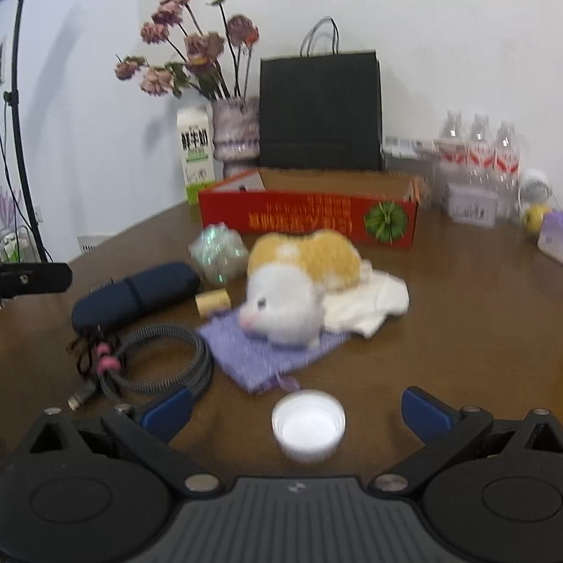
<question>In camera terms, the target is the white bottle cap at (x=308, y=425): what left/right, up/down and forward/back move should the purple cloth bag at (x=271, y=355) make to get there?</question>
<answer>25mm right, 30mm down, 63mm back.</answer>
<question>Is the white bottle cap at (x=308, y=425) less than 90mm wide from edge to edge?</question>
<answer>Yes.</answer>
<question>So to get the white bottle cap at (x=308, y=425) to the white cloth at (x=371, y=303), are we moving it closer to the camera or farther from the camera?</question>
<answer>Farther.</answer>
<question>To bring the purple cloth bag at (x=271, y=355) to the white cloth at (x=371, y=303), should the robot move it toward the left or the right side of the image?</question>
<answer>Right.</answer>
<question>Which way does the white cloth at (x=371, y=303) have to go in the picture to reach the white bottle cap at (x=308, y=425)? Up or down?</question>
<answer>Down.</answer>
